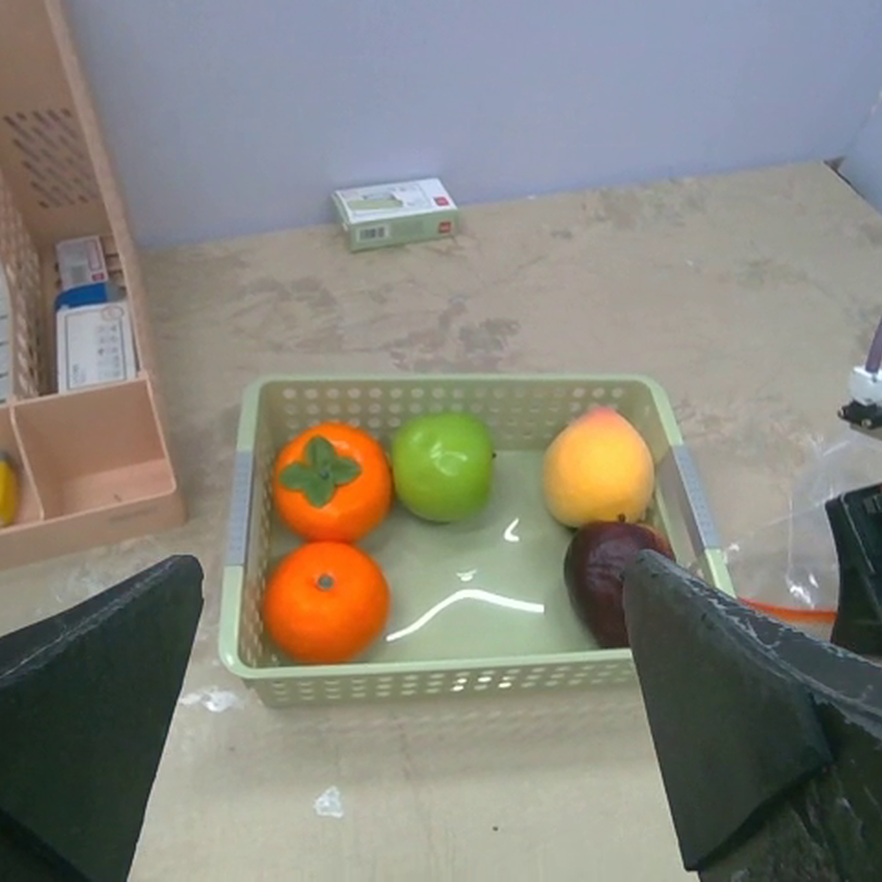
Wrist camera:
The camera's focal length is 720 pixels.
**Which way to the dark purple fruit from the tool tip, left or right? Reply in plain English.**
My answer: right.

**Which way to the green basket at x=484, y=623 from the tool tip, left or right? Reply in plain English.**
My answer: right.

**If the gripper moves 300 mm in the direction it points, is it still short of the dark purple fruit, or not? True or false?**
false

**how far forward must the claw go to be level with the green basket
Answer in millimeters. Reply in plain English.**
Roughly 154 mm ahead of the tips.

